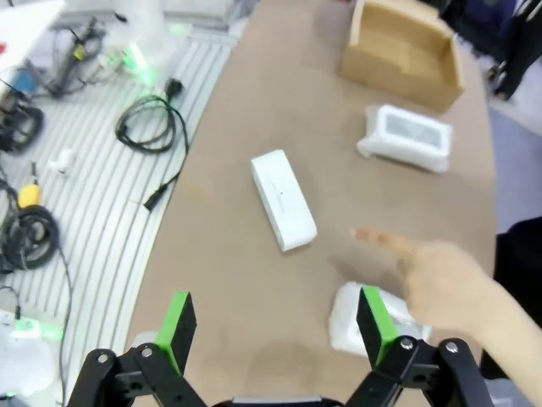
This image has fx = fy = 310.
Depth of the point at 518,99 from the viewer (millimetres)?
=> 1864
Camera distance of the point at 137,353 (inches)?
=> 4.0
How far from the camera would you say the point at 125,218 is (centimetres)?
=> 59.0
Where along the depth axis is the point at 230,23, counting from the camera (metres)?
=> 1.679
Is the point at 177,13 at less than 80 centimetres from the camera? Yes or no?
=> no
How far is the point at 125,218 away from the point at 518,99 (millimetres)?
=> 2864
